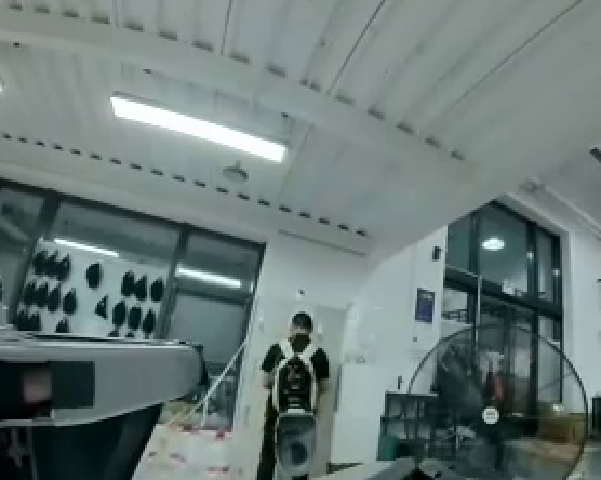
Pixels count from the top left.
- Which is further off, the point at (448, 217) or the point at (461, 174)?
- The point at (448, 217)
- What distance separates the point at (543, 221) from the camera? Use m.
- 5.57 m
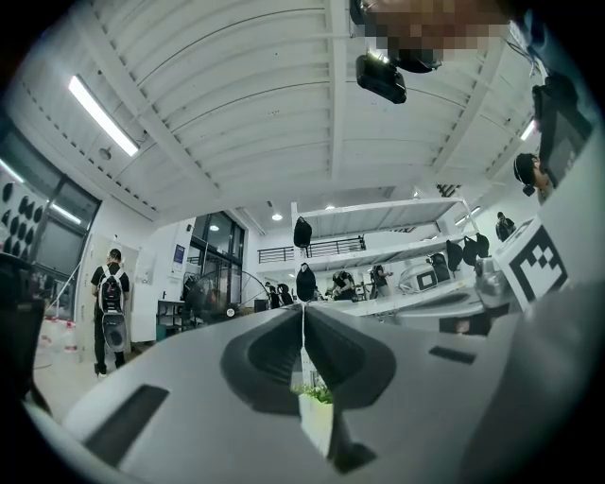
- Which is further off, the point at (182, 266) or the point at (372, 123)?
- The point at (182, 266)
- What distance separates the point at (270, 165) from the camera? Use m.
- 1.89 m
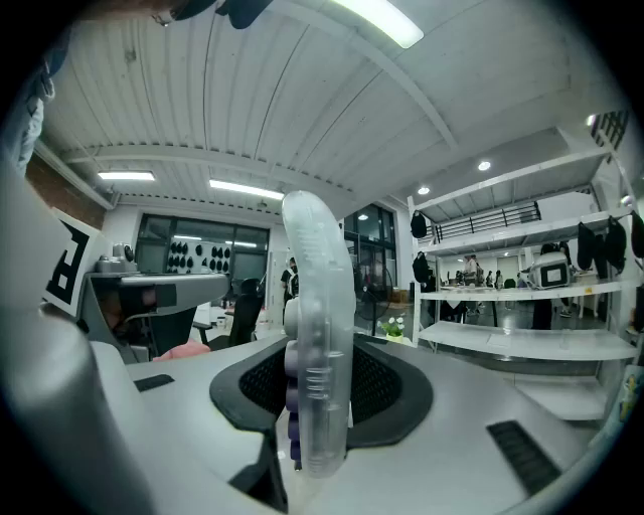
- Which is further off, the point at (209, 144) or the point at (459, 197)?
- The point at (209, 144)
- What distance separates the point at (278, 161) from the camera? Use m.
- 2.02 m
